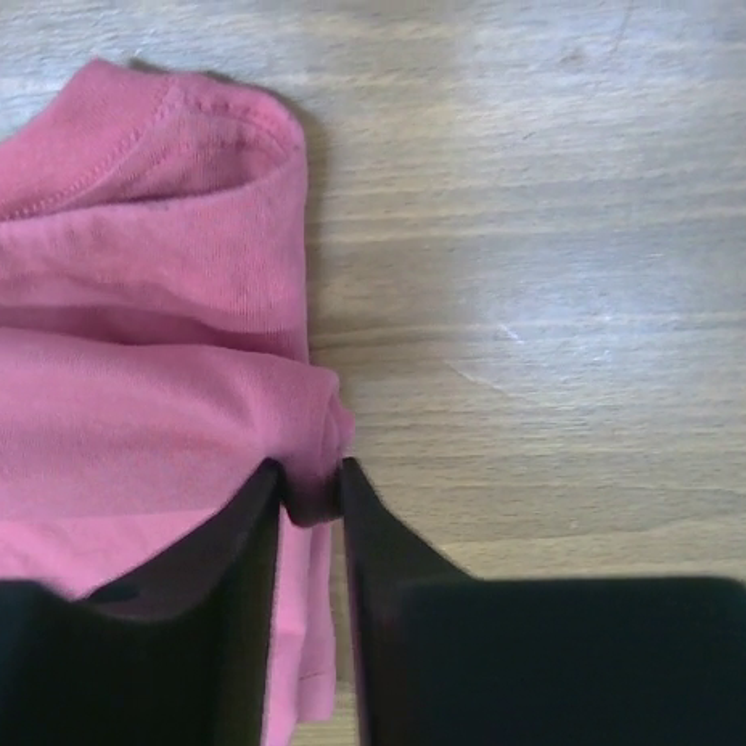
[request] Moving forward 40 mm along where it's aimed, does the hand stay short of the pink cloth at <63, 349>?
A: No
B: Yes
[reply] A
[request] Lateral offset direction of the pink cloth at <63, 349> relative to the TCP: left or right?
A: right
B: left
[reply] B
